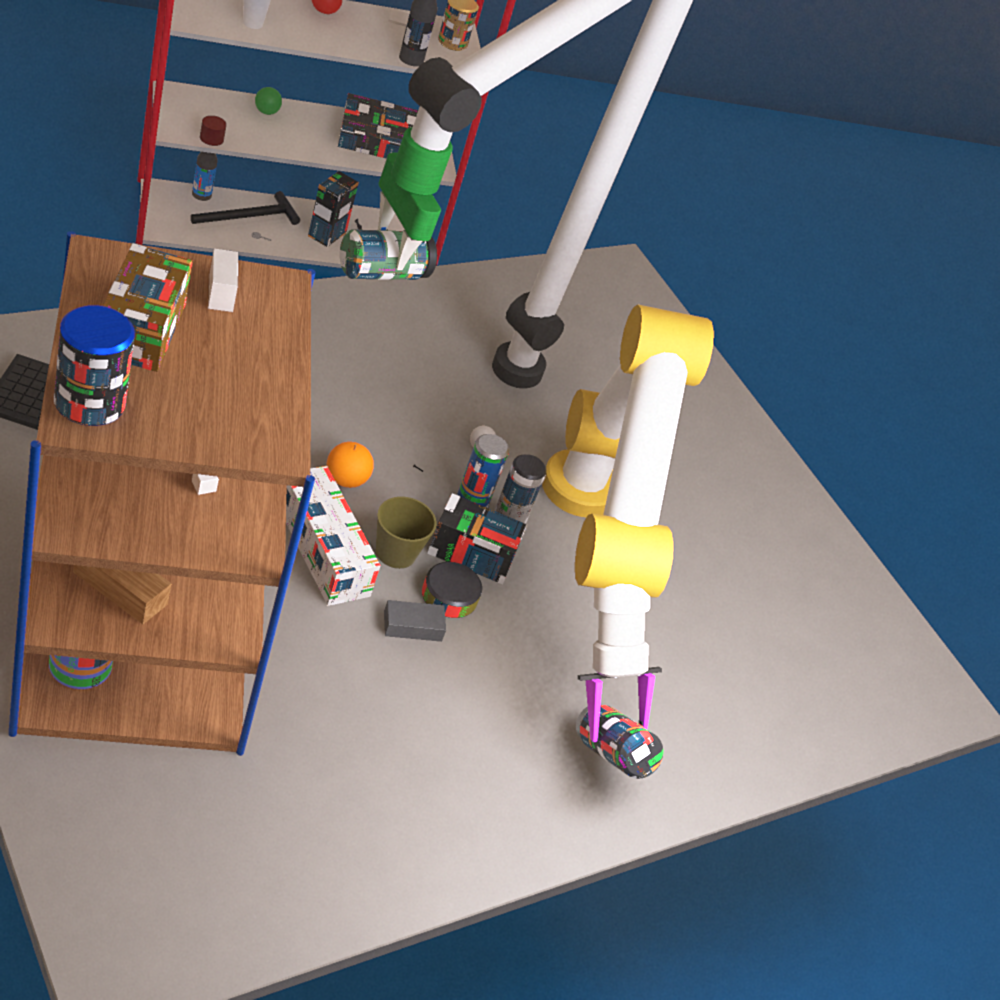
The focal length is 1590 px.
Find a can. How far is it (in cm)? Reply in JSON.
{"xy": [484, 469], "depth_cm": 239.9}
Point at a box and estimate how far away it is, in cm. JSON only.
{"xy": [333, 541], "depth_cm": 226.6}
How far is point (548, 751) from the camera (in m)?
2.201
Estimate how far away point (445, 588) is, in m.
2.309
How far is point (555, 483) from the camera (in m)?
2.522
